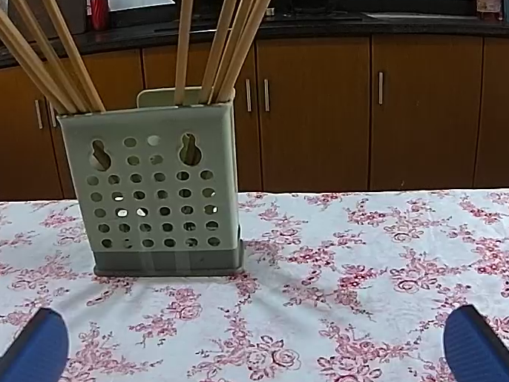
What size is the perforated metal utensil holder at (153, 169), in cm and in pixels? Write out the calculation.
Physical size ≈ 15.2 cm
Opposite edges: (144, 91), (157, 274)
Size in the image = √((157 - 144)² + (274 - 91)²) = 183 px
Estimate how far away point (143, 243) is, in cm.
36.0
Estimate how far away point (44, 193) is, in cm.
161.5
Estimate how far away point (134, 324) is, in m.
0.308
